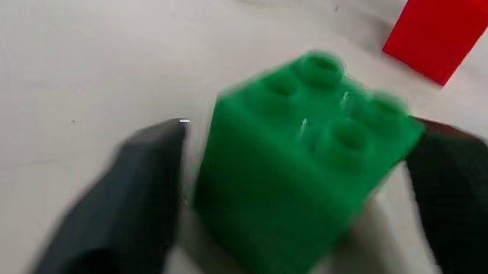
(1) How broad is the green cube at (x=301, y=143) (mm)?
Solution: 35 mm.
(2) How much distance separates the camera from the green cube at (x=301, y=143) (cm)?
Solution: 7.0 cm.
